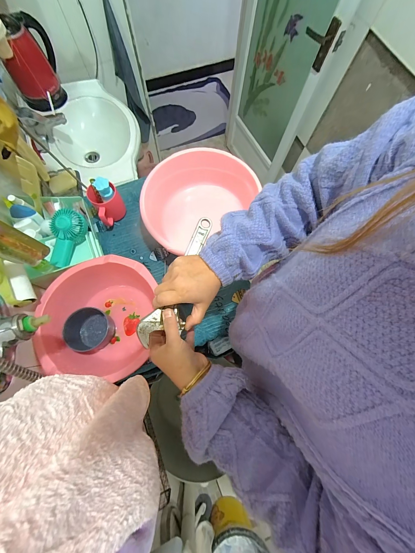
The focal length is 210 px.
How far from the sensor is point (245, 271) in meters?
0.337

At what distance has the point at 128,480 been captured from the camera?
0.175 meters

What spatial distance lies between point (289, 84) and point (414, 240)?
4.327 ft

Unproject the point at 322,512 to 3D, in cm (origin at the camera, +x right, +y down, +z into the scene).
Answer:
(10.6, 21.8, 19.5)

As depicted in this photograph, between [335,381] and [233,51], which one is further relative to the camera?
[233,51]

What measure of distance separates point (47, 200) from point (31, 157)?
157 mm

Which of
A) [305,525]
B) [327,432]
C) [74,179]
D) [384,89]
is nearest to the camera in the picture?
[327,432]

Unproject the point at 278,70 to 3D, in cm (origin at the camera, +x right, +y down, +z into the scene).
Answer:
(34.6, -99.9, 102.5)

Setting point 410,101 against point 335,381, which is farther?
point 410,101

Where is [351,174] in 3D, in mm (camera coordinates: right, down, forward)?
(162, -114, 237)

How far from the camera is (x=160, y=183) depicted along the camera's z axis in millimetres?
664

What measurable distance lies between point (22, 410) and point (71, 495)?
0.275ft

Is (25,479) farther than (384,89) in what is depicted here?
No

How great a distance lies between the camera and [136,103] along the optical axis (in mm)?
1136

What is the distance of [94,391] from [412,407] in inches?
11.61

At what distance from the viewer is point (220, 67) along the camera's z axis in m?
1.984

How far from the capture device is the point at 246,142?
58.52 inches

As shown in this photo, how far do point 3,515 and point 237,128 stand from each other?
1903 millimetres

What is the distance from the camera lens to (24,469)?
0.131 metres

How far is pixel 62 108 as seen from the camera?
0.847 meters

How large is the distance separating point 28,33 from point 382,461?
1.286m

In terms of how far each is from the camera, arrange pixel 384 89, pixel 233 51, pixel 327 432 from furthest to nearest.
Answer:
pixel 233 51, pixel 384 89, pixel 327 432

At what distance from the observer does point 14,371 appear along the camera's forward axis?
0.923 feet
